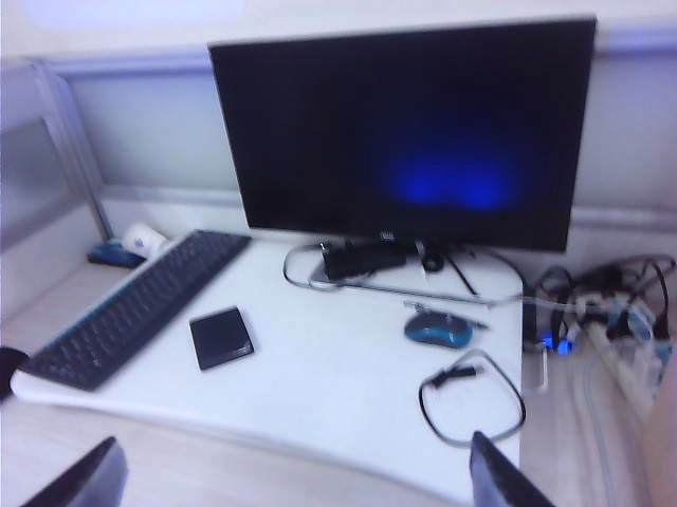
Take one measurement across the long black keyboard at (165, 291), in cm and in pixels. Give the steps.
True size ≈ 43.1 cm
Endpoints: (54, 381), (237, 234)
Size in pixels = √((237 − 54)² + (381 − 234)²) = 235 px
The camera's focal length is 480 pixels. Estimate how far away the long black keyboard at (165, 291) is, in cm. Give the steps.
Distance = focal length × true size / size in pixels = 480 × 43.1 / 235 = 88.0 cm
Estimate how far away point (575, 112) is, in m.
0.611
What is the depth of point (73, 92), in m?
0.998
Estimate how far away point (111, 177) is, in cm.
109.0
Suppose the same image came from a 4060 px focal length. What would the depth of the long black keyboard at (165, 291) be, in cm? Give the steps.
Distance = focal length × true size / size in pixels = 4060 × 43.1 / 235 = 744.6 cm
